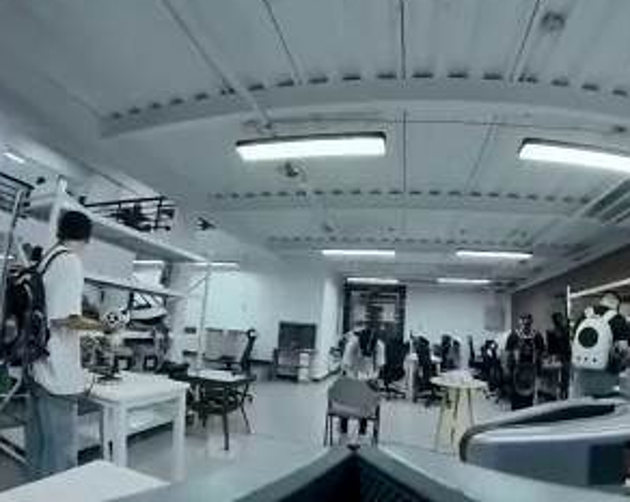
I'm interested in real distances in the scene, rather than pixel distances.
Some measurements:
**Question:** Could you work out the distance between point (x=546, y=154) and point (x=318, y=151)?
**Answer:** It's about 175.1cm.

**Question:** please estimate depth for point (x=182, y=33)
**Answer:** Point (x=182, y=33) sits about 190.0cm away.

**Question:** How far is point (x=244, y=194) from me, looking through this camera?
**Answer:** Roughly 449.3cm from the viewpoint.

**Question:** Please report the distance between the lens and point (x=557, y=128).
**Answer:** Point (x=557, y=128) sits about 228.2cm away.

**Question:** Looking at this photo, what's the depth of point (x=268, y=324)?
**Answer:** Point (x=268, y=324) sits about 510.3cm away.

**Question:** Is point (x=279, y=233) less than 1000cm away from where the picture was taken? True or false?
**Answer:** True

